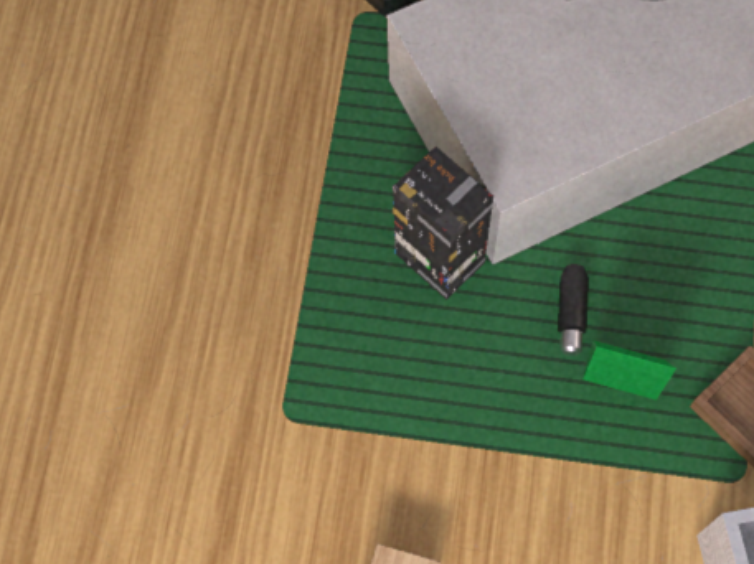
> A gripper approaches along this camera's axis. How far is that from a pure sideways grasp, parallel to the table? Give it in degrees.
69
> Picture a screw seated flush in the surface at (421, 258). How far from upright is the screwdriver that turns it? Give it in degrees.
90
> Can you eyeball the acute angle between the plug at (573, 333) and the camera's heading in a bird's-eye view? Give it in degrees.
10
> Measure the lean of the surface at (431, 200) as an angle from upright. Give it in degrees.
90
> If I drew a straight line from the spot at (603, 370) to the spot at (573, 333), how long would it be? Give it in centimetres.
3
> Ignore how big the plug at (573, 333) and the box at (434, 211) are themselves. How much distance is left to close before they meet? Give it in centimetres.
5
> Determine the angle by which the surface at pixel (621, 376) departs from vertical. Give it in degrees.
0
